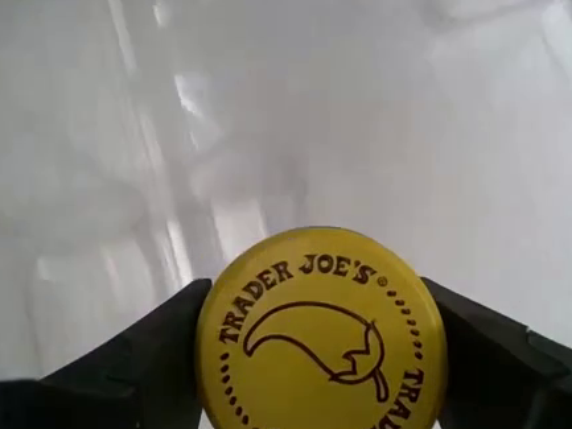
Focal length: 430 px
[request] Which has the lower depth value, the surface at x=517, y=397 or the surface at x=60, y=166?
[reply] The surface at x=517, y=397.
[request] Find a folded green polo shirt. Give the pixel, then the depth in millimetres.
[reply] This photo doesn't show any folded green polo shirt.
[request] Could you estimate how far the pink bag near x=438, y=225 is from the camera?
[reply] I can't find the pink bag in this picture.
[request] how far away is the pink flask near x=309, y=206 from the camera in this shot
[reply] I'd need a view that shows the pink flask, and this one doesn't.
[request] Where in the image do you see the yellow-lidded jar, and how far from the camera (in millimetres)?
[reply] x=321, y=346, 85mm
